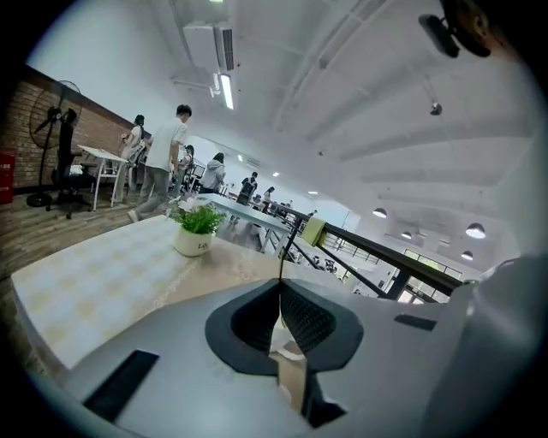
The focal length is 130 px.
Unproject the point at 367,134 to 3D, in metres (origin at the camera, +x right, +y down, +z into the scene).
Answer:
(2.178, -1.963, 2.321)

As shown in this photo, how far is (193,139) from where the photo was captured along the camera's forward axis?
322.5 cm

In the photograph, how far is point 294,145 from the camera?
3630 millimetres

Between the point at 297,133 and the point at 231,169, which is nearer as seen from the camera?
the point at 297,133

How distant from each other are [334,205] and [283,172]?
2318mm

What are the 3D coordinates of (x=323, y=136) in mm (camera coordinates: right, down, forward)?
(1328, -2256, 3081)

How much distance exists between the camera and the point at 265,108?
2680 mm

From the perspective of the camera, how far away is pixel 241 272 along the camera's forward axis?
1.263ft

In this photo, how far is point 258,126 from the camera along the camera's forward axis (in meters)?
3.33

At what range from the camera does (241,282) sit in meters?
0.34

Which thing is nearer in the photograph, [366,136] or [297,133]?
[366,136]

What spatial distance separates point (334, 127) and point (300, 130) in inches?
38.05

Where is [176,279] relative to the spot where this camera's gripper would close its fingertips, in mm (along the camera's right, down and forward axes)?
(-231, 86, 124)

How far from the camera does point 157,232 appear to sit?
34.7cm

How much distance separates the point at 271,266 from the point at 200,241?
0.29 m

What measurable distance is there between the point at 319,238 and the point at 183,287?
1128mm

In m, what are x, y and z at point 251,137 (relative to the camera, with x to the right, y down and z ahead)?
(-0.705, -2.402, 3.421)

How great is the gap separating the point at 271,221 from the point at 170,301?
1.43 m

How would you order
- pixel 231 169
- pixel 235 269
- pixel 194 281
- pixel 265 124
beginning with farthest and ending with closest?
pixel 231 169, pixel 265 124, pixel 235 269, pixel 194 281

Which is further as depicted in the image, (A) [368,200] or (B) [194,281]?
(A) [368,200]

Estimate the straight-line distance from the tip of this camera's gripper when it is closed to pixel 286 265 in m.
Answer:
0.50

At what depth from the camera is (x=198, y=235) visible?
33.9cm

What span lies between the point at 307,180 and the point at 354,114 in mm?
2334

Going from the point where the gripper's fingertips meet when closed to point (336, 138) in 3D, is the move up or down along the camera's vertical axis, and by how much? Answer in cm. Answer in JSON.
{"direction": "up", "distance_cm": 220.9}

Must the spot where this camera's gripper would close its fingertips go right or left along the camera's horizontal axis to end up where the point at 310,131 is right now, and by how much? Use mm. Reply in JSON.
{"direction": "right", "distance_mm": 961}

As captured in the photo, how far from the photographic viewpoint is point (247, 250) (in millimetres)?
561

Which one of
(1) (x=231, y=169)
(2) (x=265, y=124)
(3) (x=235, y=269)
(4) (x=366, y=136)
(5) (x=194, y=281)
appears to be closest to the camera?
(5) (x=194, y=281)
